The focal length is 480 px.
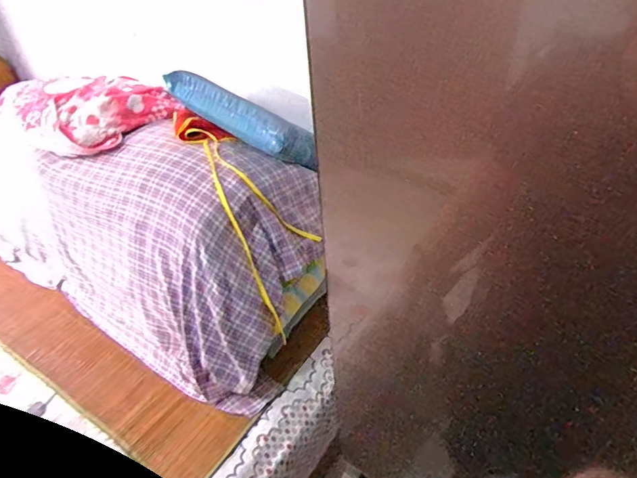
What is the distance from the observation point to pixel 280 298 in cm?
111.3

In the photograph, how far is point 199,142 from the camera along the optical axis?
114.5cm

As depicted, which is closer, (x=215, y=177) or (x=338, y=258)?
(x=215, y=177)

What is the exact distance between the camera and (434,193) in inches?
59.45

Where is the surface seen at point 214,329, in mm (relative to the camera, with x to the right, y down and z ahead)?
(-235, 203, 1068)

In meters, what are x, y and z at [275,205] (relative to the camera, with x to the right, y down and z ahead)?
(-0.105, -0.081, 1.154)

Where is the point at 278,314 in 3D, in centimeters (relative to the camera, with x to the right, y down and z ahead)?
(-9.4, 17.7, 111.6)

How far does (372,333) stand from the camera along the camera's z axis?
1256 millimetres

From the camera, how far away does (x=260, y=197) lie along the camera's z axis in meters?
1.099

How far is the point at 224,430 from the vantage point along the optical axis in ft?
3.626

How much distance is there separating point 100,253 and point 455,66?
104.3 centimetres

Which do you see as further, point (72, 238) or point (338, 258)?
point (338, 258)

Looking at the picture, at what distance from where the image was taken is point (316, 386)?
1188 millimetres

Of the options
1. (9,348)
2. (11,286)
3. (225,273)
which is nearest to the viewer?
(225,273)

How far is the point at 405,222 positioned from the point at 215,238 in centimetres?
69.7

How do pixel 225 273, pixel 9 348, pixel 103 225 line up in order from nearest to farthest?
1. pixel 225 273
2. pixel 103 225
3. pixel 9 348

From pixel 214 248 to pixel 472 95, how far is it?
2.795 feet

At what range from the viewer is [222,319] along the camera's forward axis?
1.060 meters

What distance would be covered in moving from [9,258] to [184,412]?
0.837 m

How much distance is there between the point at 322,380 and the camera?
1.199m

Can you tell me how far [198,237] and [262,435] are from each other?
1.574 ft

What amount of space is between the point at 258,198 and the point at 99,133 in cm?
44.4

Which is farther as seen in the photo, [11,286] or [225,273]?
[11,286]
